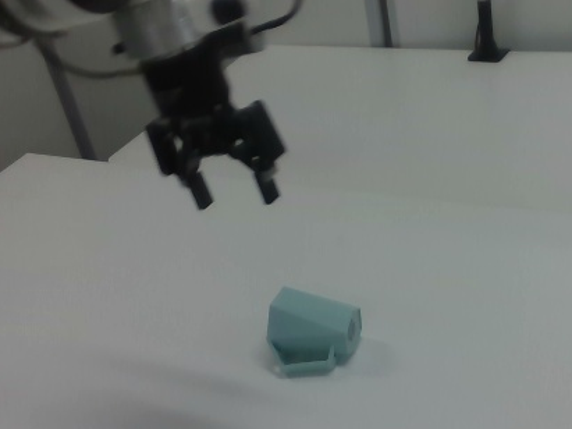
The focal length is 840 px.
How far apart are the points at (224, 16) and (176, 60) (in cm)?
7.5
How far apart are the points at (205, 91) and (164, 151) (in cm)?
10.8
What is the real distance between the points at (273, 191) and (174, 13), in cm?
19.4
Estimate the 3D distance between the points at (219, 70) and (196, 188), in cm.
14.0
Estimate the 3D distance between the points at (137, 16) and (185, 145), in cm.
14.3
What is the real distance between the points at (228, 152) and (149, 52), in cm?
12.1
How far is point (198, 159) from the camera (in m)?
0.891
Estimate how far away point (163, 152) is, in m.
0.881
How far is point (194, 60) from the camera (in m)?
0.791
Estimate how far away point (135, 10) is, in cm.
75.7
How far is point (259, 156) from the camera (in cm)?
82.2
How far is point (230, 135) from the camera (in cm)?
83.2
